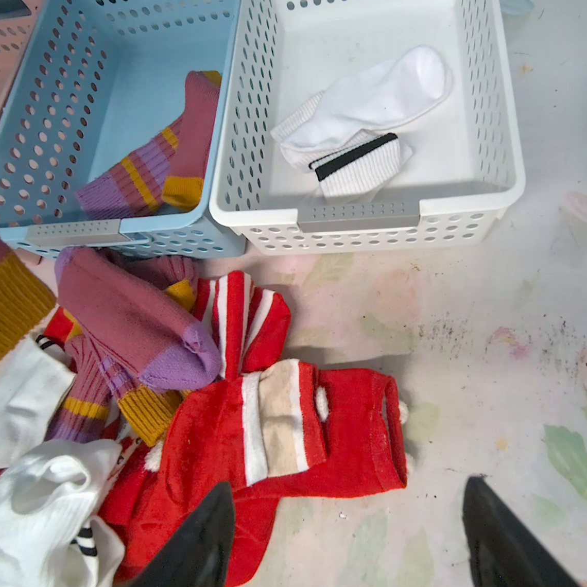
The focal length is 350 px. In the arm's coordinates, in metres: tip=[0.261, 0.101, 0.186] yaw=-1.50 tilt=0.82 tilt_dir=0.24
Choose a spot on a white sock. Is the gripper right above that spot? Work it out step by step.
White sock: pixel (14, 414)
Where the gripper would land: (379, 454)
Error right in the image ≈ -0.294 m
Error up in the image ≈ 0.022 m
Image right, in the arm's axes = (cos(yaw), sin(yaw)) = (cos(-1.50), sin(-1.50)) = (0.071, -0.997)
Image up, in the arm's axes = (-sin(yaw), cos(yaw)) = (0.997, 0.071)
Move = error right × image right + error up × image up = -0.294 × (0.071, -0.997) + 0.022 × (0.997, 0.071) = (0.001, 0.295) m
Target = tip + move = (0.261, 0.101) + (0.001, 0.295) = (0.262, 0.396) m
Distance to move = √(0.001² + 0.295²) = 0.295 m
Lined up (within 0.02 m)? 0.295 ≥ 0.02, so no
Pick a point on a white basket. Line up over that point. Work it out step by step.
White basket: pixel (323, 28)
Where the gripper would land: (379, 454)
Error right in the image ≈ -0.054 m
Error up in the image ≈ 0.414 m
Image right, in the arm's axes = (cos(yaw), sin(yaw)) = (cos(-1.50), sin(-1.50)) = (0.071, -0.997)
Image up, in the arm's axes = (-sin(yaw), cos(yaw)) = (0.997, 0.071)
Move = error right × image right + error up × image up = -0.054 × (0.071, -0.997) + 0.414 × (0.997, 0.071) = (0.409, 0.083) m
Target = tip + move = (0.261, 0.101) + (0.409, 0.083) = (0.670, 0.184) m
Distance to move = √(0.409² + 0.083²) = 0.417 m
Lined up before moving (within 0.02 m)? 0.417 ≥ 0.02, so no
